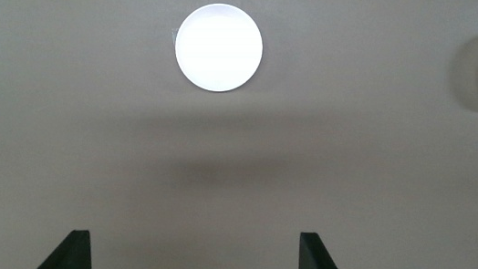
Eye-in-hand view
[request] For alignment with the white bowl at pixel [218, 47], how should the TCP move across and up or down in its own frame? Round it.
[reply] Move 0 inches right and 5 inches up to align with the white bowl at pixel [218, 47].
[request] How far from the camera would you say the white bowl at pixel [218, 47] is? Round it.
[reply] Its depth is about 21 inches.
